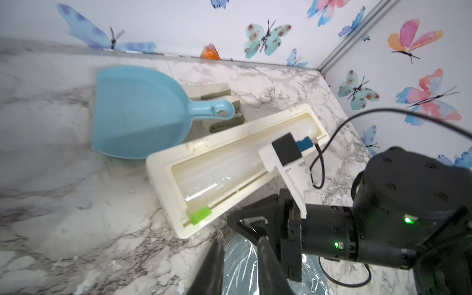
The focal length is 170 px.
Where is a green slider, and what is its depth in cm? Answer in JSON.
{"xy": [201, 214], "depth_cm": 18.5}
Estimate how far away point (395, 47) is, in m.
0.542
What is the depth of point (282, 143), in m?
0.196
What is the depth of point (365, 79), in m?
0.619
